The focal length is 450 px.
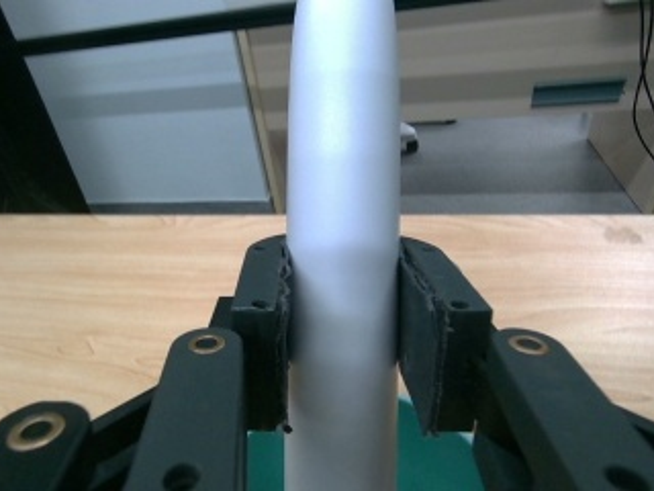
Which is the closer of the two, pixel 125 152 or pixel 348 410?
pixel 348 410

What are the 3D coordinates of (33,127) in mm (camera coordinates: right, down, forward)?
(-838, -336, 1215)

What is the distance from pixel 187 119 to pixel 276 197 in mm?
369

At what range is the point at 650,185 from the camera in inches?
52.34

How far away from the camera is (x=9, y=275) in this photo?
405 mm

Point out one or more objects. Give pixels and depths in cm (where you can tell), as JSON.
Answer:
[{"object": "teal cup", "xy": [426, 461]}, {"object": "toothbrush handle", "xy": [342, 246], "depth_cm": 8.9}]

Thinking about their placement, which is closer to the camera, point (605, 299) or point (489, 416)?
point (489, 416)

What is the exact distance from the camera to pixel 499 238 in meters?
0.368

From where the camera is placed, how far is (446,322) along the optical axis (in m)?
0.073

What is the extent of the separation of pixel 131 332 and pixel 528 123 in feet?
6.307

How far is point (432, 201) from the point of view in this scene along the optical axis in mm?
1469

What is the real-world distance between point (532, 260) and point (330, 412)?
11.58 inches

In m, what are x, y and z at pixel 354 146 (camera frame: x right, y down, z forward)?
(0.005, -0.020, 0.089)

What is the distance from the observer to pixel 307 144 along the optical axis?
0.091 metres

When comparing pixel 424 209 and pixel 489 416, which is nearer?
pixel 489 416

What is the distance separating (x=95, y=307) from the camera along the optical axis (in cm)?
35.2

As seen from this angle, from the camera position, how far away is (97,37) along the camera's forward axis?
98.3 centimetres

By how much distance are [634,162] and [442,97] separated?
69.0 centimetres
